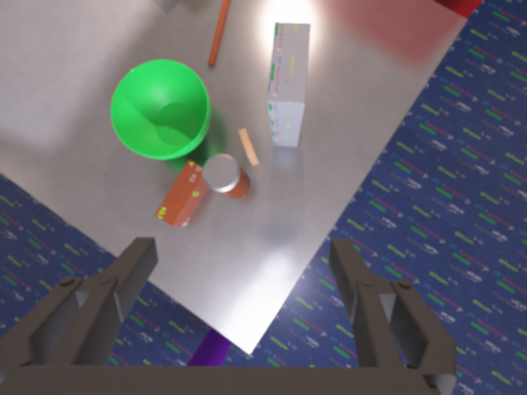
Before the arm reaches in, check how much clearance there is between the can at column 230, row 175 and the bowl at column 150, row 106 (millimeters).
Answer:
54mm
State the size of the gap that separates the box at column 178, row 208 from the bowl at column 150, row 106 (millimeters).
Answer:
12mm
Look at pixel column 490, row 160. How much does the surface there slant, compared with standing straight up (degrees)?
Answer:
90°
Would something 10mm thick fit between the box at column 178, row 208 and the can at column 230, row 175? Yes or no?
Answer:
yes
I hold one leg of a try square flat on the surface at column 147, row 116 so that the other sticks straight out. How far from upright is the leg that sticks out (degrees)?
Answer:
45°
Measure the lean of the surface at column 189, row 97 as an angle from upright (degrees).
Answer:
44°
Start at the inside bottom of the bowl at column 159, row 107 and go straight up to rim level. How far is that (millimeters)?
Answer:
75mm
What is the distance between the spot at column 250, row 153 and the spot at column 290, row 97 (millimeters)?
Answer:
132mm
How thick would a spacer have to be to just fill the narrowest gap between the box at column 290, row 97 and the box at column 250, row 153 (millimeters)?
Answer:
36mm
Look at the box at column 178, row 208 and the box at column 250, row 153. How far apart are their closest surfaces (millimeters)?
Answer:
70mm
